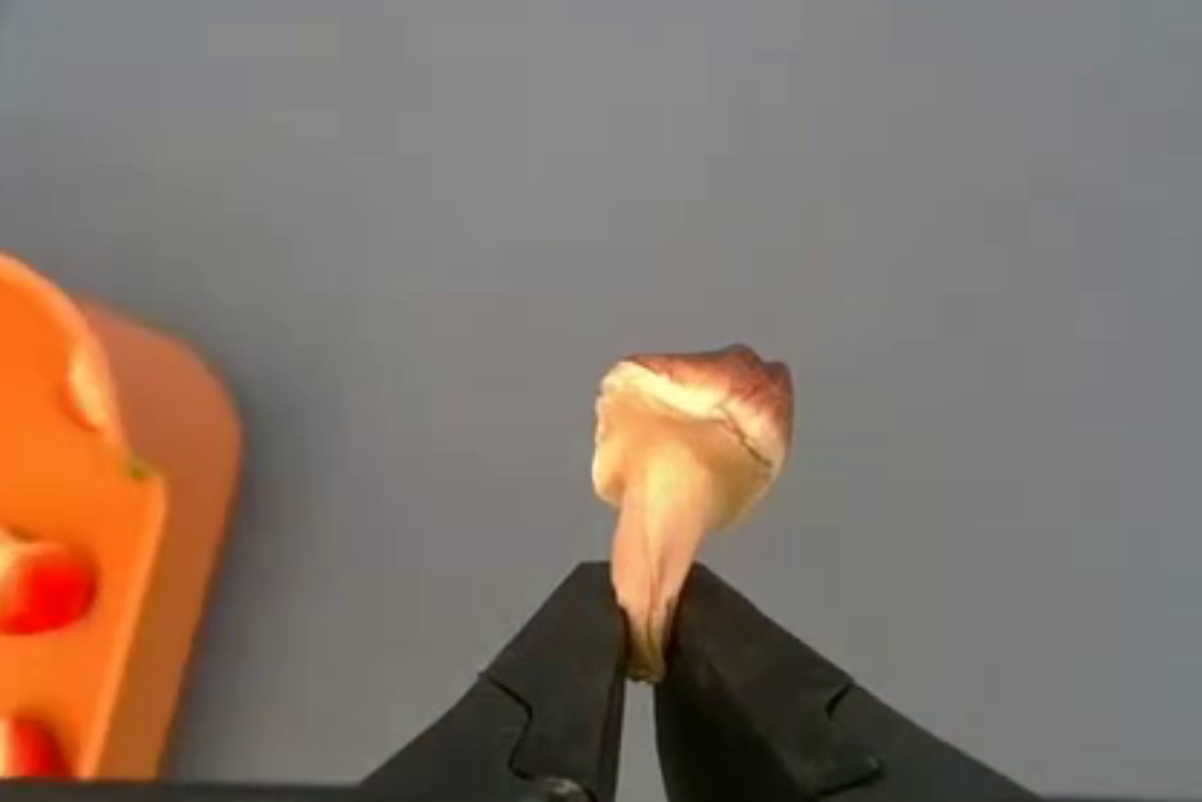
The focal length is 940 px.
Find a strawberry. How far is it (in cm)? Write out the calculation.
Pixel: (35, 570)
Opposite edges: (33, 541), (33, 630)
Apparent span = 630 - 541 = 89 px
True span ~ 2.4 cm
Distance from the camera = focal length * true span / apparent span = 940 * 2.4 / 89 = 25.3 cm
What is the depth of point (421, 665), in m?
0.24
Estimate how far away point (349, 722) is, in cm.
24.5
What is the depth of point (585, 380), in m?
0.23
